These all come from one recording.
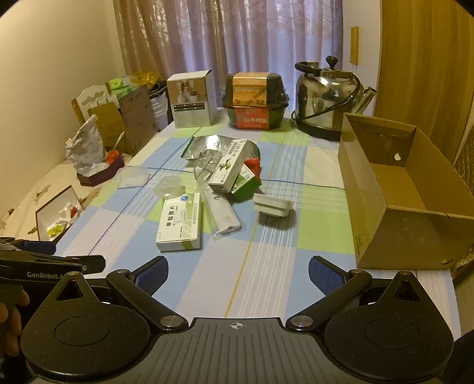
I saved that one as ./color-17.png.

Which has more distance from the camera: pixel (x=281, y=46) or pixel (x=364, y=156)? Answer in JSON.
{"estimate": "pixel (x=281, y=46)"}
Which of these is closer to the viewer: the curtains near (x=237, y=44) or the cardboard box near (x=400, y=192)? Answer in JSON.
{"estimate": "cardboard box"}
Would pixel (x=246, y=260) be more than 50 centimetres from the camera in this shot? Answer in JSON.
{"estimate": false}
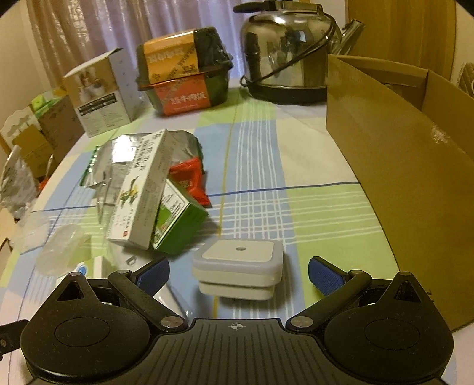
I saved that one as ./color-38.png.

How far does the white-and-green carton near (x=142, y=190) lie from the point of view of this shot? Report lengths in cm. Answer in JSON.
{"estimate_cm": 18.7}
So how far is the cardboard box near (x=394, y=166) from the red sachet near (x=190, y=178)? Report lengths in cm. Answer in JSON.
{"estimate_cm": 22.4}
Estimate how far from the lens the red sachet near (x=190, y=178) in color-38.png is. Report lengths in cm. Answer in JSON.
{"estimate_cm": 26.6}
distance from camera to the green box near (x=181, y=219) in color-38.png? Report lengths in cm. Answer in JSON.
{"estimate_cm": 19.3}
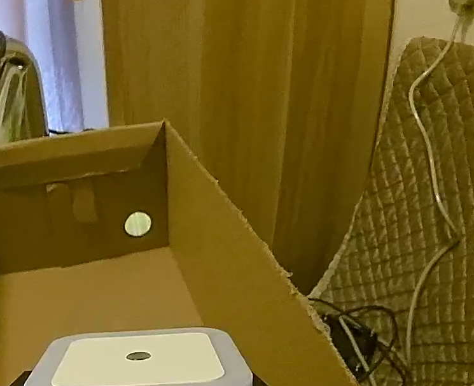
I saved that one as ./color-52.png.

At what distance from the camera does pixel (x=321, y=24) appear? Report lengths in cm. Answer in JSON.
{"estimate_cm": 75.3}
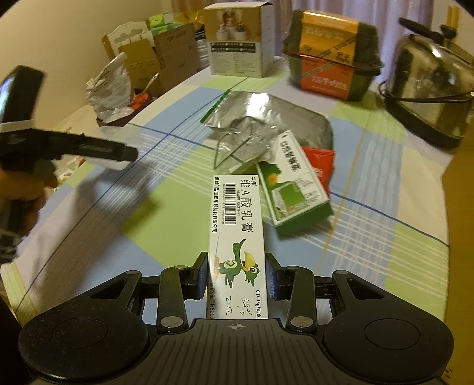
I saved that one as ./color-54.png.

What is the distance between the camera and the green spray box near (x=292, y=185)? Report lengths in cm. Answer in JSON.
{"estimate_cm": 21.1}
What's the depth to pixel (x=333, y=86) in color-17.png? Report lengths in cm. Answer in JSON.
{"estimate_cm": 49.9}
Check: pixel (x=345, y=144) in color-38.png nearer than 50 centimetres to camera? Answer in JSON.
{"estimate": true}
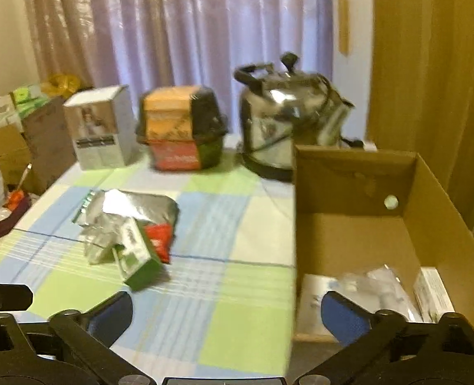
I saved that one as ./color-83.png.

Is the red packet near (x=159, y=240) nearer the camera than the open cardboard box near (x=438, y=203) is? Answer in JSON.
{"estimate": false}
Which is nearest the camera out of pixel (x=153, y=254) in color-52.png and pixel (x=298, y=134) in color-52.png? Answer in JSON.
{"estimate": "pixel (x=153, y=254) in color-52.png"}
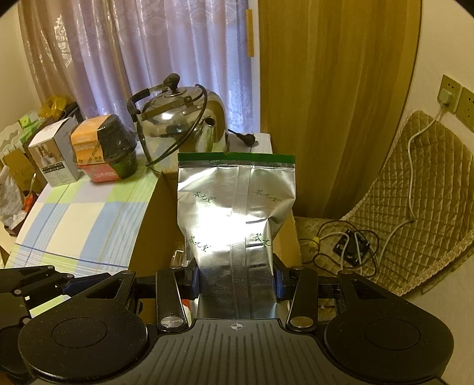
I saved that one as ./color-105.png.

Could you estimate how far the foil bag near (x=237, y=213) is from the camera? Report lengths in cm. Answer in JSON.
{"estimate_cm": 11.8}
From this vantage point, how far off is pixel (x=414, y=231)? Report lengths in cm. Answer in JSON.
{"estimate_cm": 46.0}
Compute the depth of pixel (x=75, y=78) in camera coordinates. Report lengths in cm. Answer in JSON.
{"estimate_cm": 111.5}
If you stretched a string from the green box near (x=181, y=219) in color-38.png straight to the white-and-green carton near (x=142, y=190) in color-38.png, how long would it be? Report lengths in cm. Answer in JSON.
{"estimate_cm": 4.4}
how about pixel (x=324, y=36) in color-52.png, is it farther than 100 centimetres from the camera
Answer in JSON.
{"estimate": false}
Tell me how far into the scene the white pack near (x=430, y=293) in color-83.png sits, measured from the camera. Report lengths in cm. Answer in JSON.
{"estimate_cm": 31.2}
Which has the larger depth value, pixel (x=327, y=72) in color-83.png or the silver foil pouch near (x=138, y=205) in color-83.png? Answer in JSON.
{"estimate": "pixel (x=327, y=72) in color-83.png"}
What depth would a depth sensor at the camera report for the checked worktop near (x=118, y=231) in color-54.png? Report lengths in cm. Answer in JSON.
{"estimate_cm": 23.8}
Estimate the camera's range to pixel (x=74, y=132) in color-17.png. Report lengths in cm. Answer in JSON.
{"estimate_cm": 139.3}
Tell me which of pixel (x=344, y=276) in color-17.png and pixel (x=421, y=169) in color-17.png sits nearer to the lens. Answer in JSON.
{"estimate": "pixel (x=344, y=276) in color-17.png"}
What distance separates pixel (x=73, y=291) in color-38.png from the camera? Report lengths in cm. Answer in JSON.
{"estimate_cm": 6.6}
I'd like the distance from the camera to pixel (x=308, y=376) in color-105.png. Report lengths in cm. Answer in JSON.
{"estimate_cm": 3.8}
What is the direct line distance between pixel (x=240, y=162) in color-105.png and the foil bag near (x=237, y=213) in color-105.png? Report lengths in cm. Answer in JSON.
{"estimate_cm": 3.2}
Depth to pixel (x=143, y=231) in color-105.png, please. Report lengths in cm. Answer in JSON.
{"estimate_cm": 29.3}
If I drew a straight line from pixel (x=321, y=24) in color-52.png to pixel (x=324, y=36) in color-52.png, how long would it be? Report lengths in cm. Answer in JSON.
{"estimate_cm": 2.2}
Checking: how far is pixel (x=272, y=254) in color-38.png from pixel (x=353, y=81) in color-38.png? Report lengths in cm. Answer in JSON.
{"estimate_cm": 21.0}
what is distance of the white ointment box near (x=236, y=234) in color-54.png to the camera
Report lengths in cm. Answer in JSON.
{"estimate_cm": 14.4}
